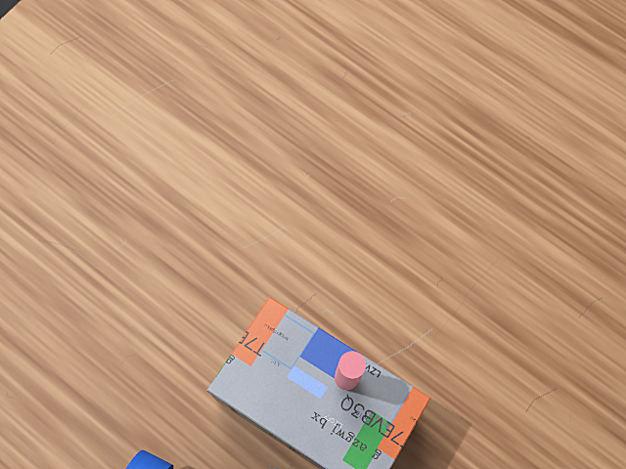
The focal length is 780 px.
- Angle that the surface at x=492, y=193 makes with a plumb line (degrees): 90
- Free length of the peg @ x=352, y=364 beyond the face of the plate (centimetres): 3.4
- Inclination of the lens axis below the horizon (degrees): 72
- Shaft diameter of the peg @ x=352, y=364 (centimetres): 0.9
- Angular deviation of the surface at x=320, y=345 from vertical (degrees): 90
